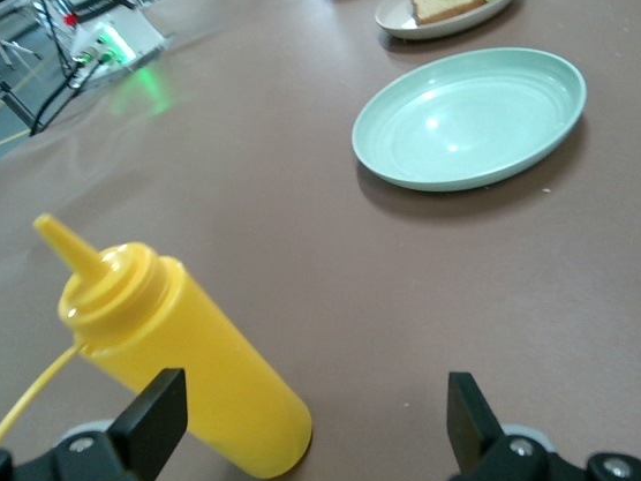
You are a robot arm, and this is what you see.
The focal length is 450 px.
Would panning the wrist camera slightly left bring the yellow squeeze bottle at (x=138, y=315) nearer the image centre? yes
Right or left: which direction should I push the yellow squeeze bottle at (x=138, y=315) to close its gap with the photo's centre line? right
